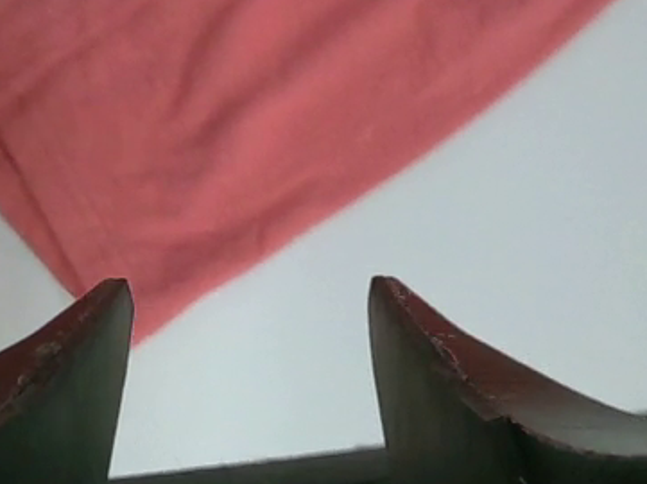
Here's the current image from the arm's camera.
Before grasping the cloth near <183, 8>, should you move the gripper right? no
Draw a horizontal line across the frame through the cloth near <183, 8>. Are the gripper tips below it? yes
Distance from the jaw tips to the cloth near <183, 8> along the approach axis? 0.173 meters
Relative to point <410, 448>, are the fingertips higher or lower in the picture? higher
